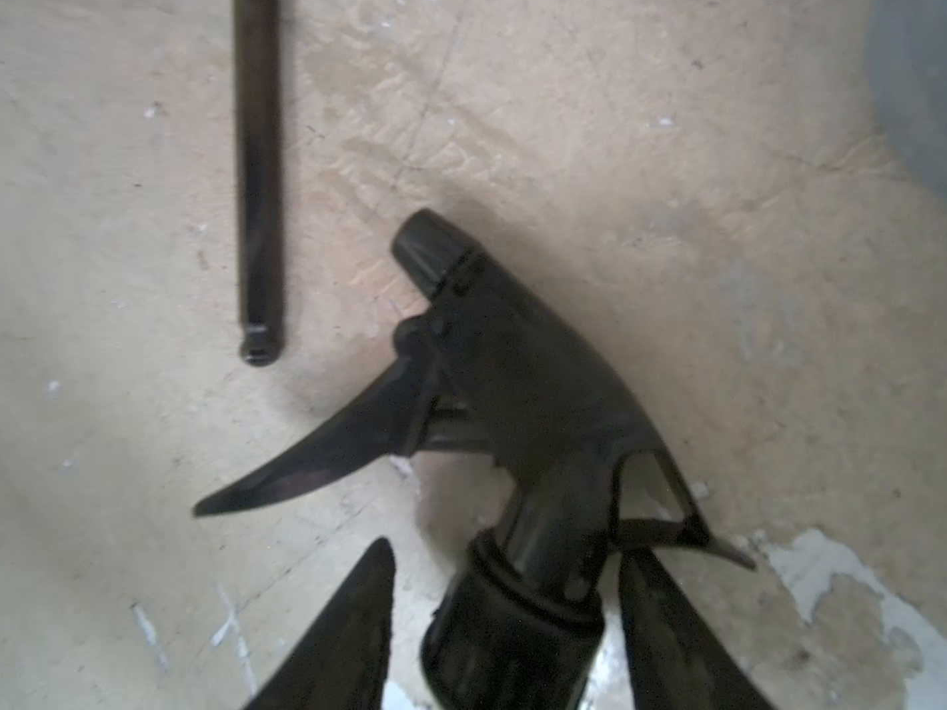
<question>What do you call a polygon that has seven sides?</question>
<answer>A heptagon</answer>
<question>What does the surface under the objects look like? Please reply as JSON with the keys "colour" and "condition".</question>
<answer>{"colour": "pale brown", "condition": "worn, with scratches and white patches"}</answer>
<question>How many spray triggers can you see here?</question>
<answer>Just one</answer>
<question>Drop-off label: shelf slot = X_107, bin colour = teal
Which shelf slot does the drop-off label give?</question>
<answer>X_107</answer>
<question>Vertical misalignment, gripper frame, to the black nozzle at pixel (510, 381): how much and which way in cm? Return JSON. Positive means up.</question>
<answer>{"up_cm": 4}</answer>
<question>how much sideways and how much vertical for the gripper to target the hex key at pixel (260, 132)
(Unit: cm) Return JSON. Use signs: + is right and up.</question>
<answer>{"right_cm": -6, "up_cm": 8}</answer>
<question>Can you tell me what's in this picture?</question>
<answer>A black trigger spray head sits between two dark gripper fingers on a worn, pale brown surface, with a dark metal rod with a rounded end lying nearby.</answer>
